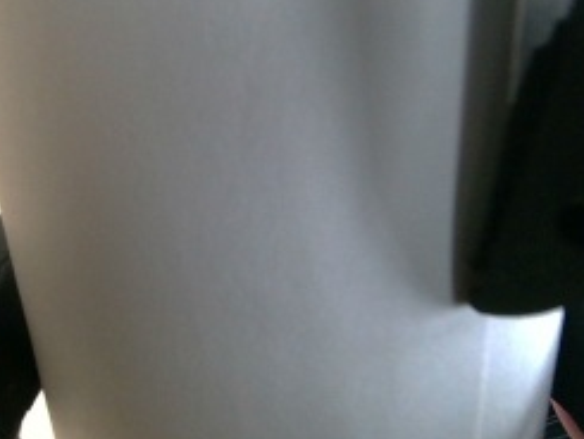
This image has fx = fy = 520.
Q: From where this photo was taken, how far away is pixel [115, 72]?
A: Approximately 4.3 cm
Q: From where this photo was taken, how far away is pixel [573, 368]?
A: Approximately 7.8 cm
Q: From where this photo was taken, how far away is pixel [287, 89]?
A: Approximately 4.3 cm
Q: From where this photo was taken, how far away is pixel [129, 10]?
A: Approximately 4.1 cm
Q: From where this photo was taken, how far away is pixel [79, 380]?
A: Approximately 5.9 cm
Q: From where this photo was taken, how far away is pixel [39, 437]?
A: Approximately 21.9 cm
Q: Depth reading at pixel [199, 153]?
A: Approximately 4.5 cm
